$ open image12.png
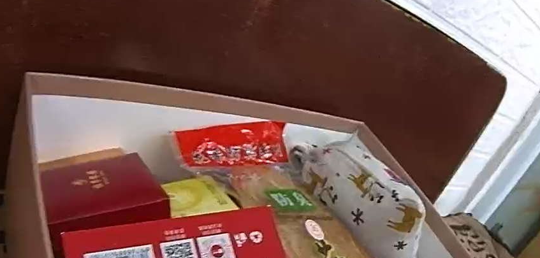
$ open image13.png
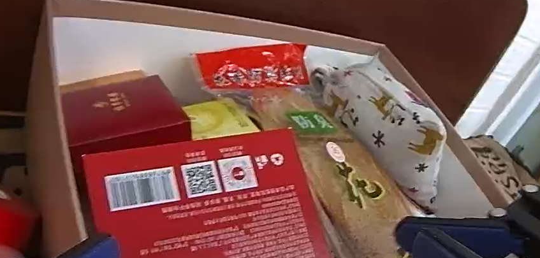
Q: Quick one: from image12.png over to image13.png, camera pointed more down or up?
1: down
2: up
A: 1
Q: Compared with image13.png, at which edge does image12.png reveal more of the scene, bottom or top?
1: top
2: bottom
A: 1
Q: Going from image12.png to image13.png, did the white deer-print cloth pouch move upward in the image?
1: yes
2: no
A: 1
